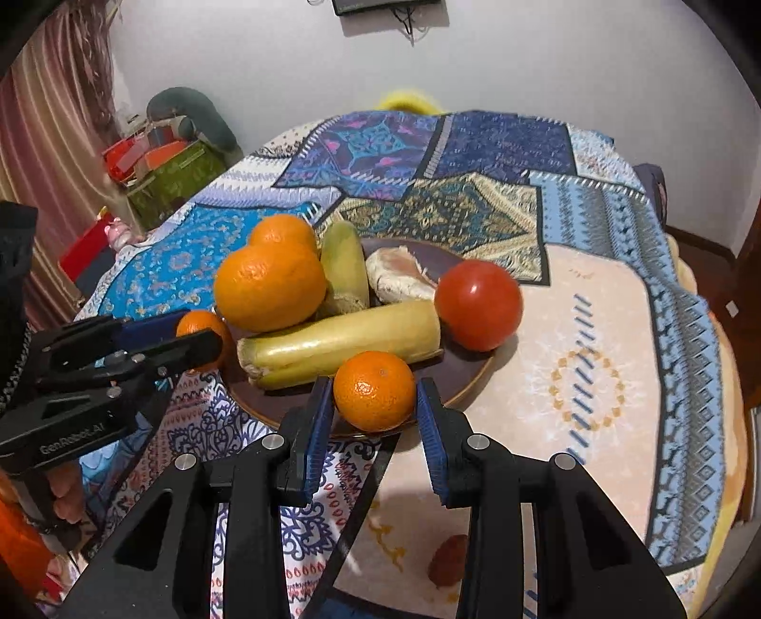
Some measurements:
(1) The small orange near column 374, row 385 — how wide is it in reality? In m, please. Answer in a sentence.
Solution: Edge to edge, the small orange near column 374, row 385 spans 0.032 m.
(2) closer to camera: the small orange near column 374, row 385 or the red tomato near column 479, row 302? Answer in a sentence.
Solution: Weighing the small orange near column 374, row 385 against the red tomato near column 479, row 302 for camera distance, the nearer is the small orange.
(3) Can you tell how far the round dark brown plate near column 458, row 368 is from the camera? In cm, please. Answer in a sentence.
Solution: In camera coordinates, the round dark brown plate near column 458, row 368 has a depth of 15.1 cm.
